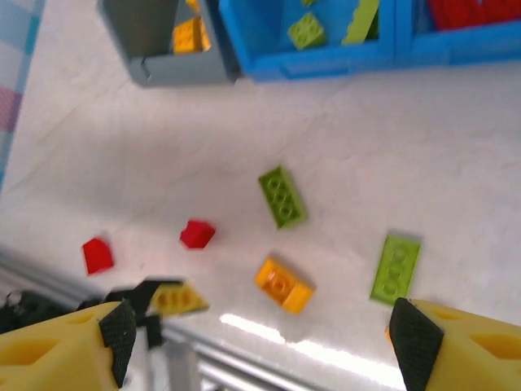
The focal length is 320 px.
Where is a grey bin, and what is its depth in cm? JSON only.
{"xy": [140, 24], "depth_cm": 41.9}
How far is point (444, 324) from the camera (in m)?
0.072
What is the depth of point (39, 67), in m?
0.624
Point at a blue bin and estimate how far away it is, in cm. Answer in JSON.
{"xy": [257, 24], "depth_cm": 34.2}
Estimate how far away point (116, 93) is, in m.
0.514
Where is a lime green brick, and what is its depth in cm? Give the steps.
Location: (306, 34)
Edge pixels: (294, 43), (320, 25)
Size in pixels = √((320 − 294)² + (43 − 25)²) = 32 px
True size ≈ 3.3 cm
Depth = focal length × true size ÷ size in pixels = 320 × 3.3 ÷ 32 = 33.0 cm
